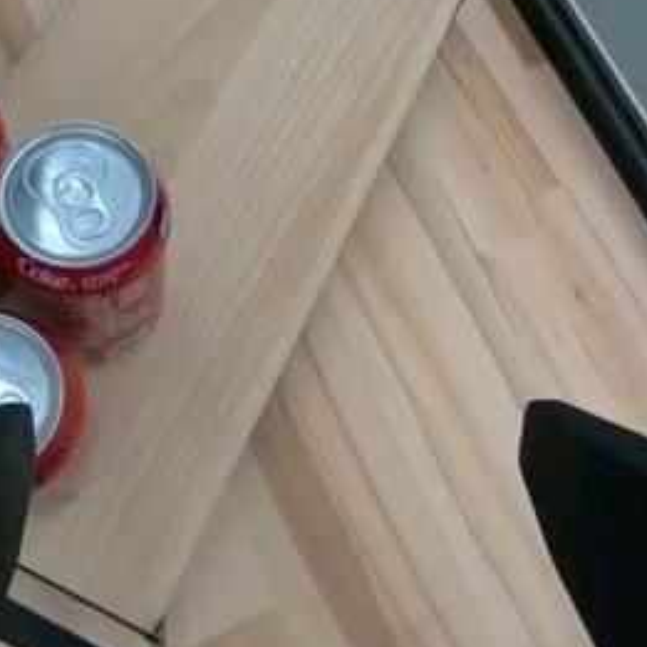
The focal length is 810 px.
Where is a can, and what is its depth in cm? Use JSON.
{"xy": [78, 224], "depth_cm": 27.4}
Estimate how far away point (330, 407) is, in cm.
43.1
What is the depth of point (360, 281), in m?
0.455
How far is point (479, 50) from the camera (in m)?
0.510
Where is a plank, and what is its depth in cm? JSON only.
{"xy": [244, 35], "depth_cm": 44.8}
